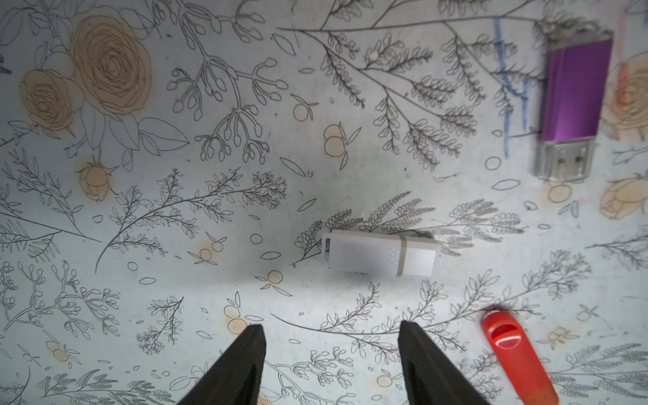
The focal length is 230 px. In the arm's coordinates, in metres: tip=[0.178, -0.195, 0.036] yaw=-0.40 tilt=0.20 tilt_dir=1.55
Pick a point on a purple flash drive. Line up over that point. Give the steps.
Purple flash drive: at (579, 56)
Where the gripper would land: (331, 290)
Error right in the picture ≈ 0.086 m
Error up in the picture ≈ 0.098 m
Picture right, in the arm's axes = (cos(yaw), sin(yaw)) = (cos(-0.40), sin(-0.40)) = (0.921, -0.389)
Picture up, in the arm's axes = (-sin(yaw), cos(yaw)) = (0.389, 0.921)
Move = error right * picture right + error up * picture up = 0.086 * (0.921, -0.389) + 0.098 * (0.389, 0.921) = (0.117, 0.057) m
Target = tip + move = (0.178, -0.195) + (0.117, 0.057) = (0.295, -0.138) m
Length of the move = sqrt(0.117^2 + 0.057^2) = 0.130 m
Already lined up (within 0.02 m)? 0.130 >= 0.02, so no
